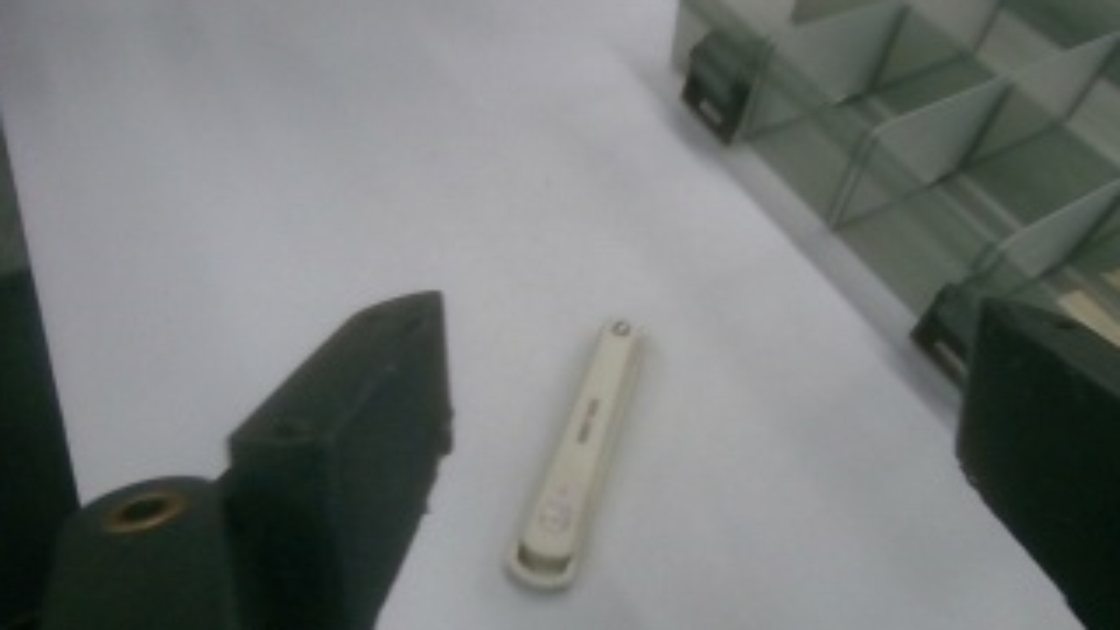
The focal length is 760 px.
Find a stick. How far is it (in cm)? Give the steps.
Pixel: (579, 453)
Opposite edges: (535, 586), (623, 324)
Size in the image = √((623 − 535)² + (586 − 324)²) = 276 px
Real size ≈ 7.0 cm
Depth = focal length × real size ÷ size in the image = 760 × 7.0 ÷ 276 = 19.3 cm
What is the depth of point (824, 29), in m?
0.25
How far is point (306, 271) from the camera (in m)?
0.22
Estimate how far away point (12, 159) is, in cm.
23.1
